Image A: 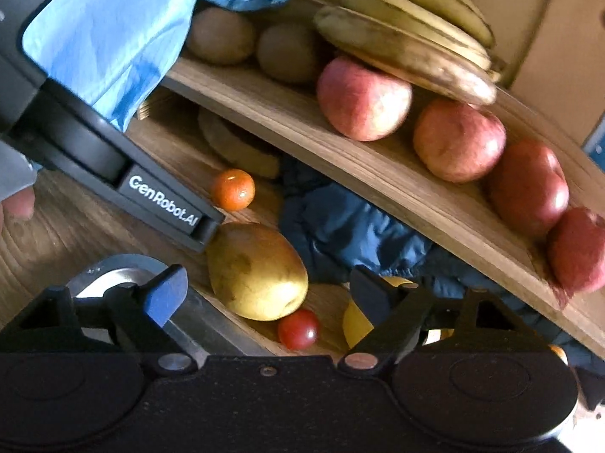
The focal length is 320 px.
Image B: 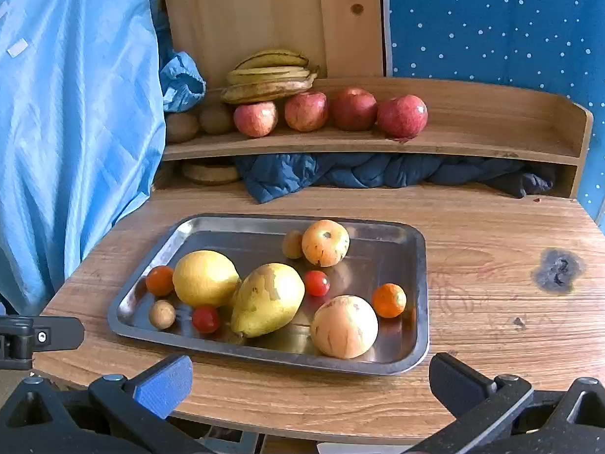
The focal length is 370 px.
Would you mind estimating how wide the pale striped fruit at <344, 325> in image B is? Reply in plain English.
About 52 mm across.
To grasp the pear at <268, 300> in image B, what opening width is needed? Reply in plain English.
Approximately 52 mm.
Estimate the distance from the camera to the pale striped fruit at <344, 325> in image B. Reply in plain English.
Estimated at 268 mm.
